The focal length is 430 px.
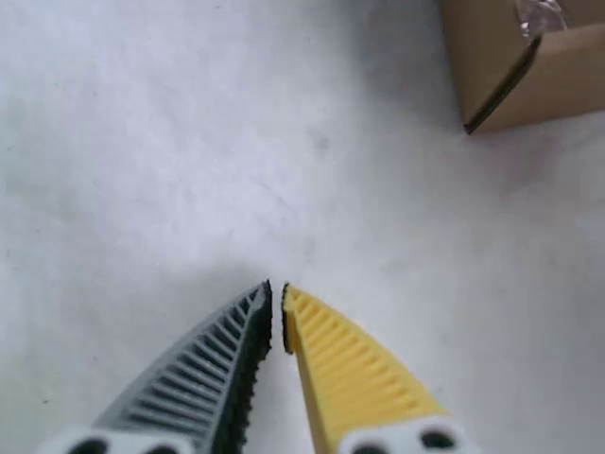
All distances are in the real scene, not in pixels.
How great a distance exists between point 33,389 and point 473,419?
183 mm

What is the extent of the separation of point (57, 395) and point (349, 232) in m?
0.14

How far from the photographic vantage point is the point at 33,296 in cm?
19.3

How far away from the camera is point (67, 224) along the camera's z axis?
195 millimetres

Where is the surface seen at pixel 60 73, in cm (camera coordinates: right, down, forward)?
(-11.6, -7.6, 20.7)

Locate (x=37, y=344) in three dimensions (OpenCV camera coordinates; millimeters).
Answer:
(-117, 51, 190)

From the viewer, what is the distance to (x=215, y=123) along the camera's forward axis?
19.1cm

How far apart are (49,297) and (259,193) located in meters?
0.10

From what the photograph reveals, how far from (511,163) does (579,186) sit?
25 millimetres

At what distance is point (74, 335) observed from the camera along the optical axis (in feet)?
0.62

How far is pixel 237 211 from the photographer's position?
7.27 inches

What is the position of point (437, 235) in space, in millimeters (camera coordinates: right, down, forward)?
(54, 2, 170)

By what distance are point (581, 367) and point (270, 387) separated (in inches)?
4.58

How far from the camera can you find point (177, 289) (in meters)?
0.18

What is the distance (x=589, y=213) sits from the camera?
6.35 inches

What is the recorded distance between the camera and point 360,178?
0.585 feet

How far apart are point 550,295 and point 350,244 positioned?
0.252ft

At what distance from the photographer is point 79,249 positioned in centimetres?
19.3
